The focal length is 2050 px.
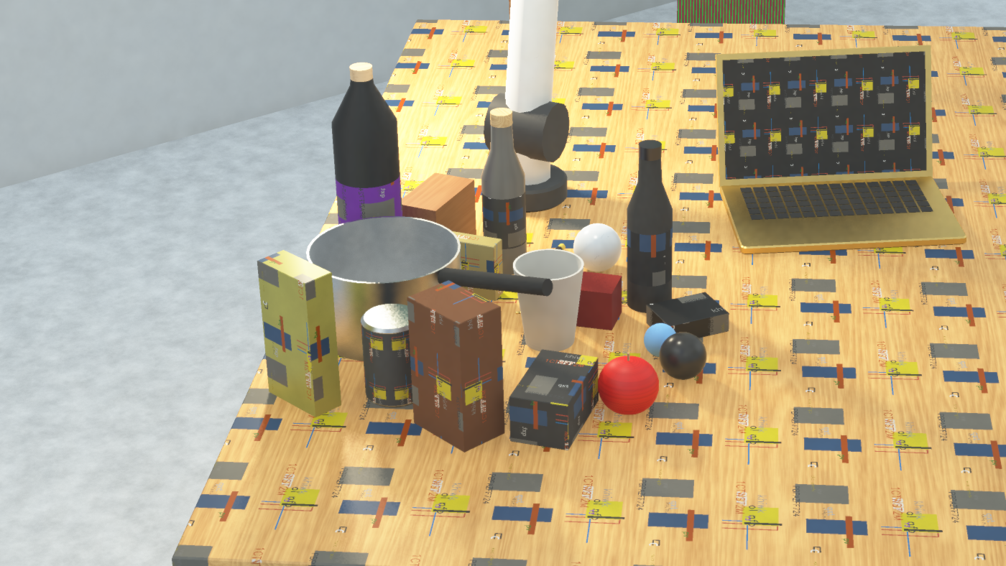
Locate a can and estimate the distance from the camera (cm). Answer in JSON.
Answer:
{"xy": [386, 355], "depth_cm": 248.3}

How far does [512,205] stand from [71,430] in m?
1.729

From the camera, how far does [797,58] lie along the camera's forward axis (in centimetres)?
303.2

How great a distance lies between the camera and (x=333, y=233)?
2721mm

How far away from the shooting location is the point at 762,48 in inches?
141.86

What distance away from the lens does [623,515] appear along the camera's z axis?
2292 millimetres

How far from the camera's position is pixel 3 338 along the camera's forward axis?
4578 millimetres

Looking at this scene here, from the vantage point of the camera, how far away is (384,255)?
9.081 ft

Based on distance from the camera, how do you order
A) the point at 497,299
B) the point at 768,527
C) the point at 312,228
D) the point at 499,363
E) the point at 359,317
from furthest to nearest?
1. the point at 312,228
2. the point at 497,299
3. the point at 359,317
4. the point at 499,363
5. the point at 768,527

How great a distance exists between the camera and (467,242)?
2745mm

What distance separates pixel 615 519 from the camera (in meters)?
2.285

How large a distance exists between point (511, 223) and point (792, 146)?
503 mm

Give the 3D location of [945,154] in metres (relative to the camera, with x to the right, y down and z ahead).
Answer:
(0.684, -0.198, 3.165)

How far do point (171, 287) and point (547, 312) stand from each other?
2335 millimetres

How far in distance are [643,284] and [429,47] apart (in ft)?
3.559

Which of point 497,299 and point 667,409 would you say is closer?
point 667,409

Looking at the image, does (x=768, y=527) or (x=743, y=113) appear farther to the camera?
(x=743, y=113)

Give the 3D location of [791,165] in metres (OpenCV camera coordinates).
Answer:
(0.430, -0.175, 3.054)

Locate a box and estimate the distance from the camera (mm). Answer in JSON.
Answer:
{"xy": [300, 332], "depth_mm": 2464}
